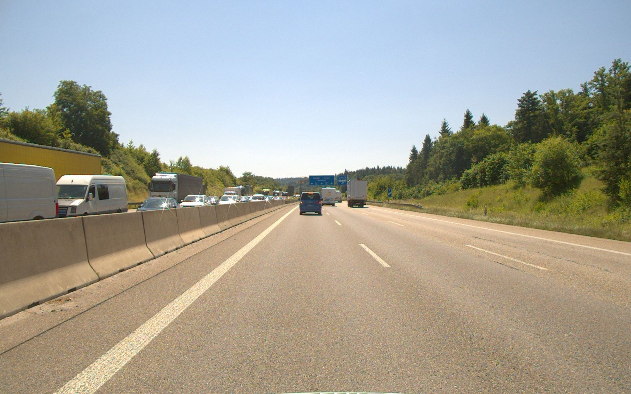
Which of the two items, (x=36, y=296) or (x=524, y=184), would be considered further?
(x=524, y=184)

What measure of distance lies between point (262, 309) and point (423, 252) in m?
8.59

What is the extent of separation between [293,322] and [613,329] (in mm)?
3768

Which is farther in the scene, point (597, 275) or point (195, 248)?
point (195, 248)

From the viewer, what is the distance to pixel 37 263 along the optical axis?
7987mm

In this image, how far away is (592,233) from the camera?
23.3 m

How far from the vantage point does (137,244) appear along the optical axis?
1260 cm

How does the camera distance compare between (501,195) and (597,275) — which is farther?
(501,195)

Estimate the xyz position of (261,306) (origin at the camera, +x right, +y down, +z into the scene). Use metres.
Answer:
(-0.76, 1.45, 7.50)

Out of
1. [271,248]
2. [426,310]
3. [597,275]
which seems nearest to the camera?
[426,310]

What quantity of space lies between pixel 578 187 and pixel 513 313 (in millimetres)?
33746

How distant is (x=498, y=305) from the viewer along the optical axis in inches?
302

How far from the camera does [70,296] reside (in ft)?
26.8

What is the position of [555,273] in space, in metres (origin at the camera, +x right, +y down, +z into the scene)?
(4.94, 1.50, 11.05)

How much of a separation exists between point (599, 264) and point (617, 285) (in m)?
3.43

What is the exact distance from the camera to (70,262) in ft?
29.7

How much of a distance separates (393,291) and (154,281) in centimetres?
423

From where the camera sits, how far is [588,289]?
359 inches

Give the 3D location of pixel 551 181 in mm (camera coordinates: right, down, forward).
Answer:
(18018, -1097, 40882)

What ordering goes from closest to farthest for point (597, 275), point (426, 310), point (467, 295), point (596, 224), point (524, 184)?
1. point (426, 310)
2. point (467, 295)
3. point (597, 275)
4. point (596, 224)
5. point (524, 184)

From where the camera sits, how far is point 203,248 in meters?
15.6

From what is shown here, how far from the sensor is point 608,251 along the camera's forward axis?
1560 cm

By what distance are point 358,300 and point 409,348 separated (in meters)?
2.44
